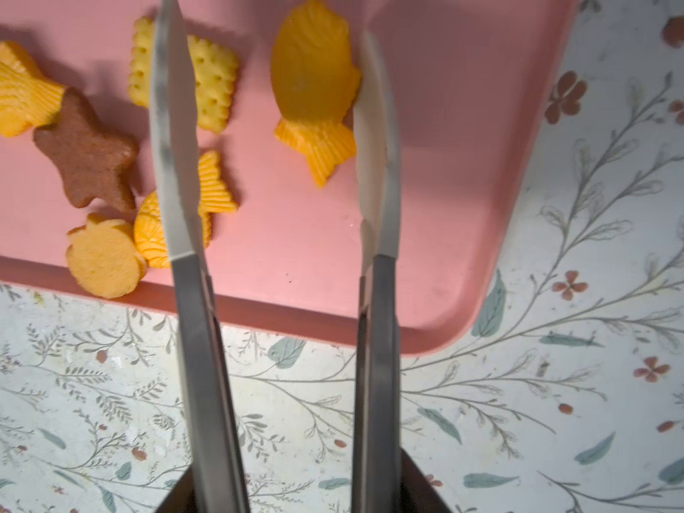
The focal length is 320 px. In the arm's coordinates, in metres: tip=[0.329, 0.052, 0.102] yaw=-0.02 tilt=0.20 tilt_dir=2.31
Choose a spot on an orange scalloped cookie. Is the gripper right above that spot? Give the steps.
Orange scalloped cookie: at (108, 266)
Where the gripper would land: (330, 337)
Offset right in the picture: about -0.118 m
Offset up in the picture: about 0.032 m
Picture right, in the arm's axes = (cos(yaw), sin(yaw)) = (cos(-0.02), sin(-0.02)) = (1.000, -0.020)
Picture up, in the arm's axes = (-sin(yaw), cos(yaw)) = (0.020, 1.000)
Move = offset right * picture right + offset up * picture up = -0.118 * (1.000, -0.020) + 0.032 * (0.020, 1.000) = (-0.117, 0.034) m
Target = tip + move = (0.329, 0.052) + (-0.117, 0.034) = (0.212, 0.086) m
Distance to move = sqrt((-0.117)^2 + 0.034^2) = 0.122 m
Lined up (within 0.02 m)? 0.122 >= 0.02, so no
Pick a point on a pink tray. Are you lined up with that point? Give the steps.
Pink tray: at (472, 54)
Where the gripper would land: (330, 337)
Offset right in the picture: about 0.054 m
Offset up in the picture: about 0.119 m
Picture right, in the arm's axes = (cos(yaw), sin(yaw)) = (cos(-0.02), sin(-0.02)) = (1.000, -0.020)
Picture up, in the arm's axes = (-sin(yaw), cos(yaw)) = (0.020, 1.000)
Move = offset right * picture right + offset up * picture up = 0.054 * (1.000, -0.020) + 0.119 * (0.020, 1.000) = (0.056, 0.118) m
Target = tip + move = (0.329, 0.052) + (0.056, 0.118) = (0.385, 0.170) m
Distance to move = sqrt(0.056^2 + 0.118^2) = 0.131 m
Lined up (within 0.02 m)? 0.131 >= 0.02, so no
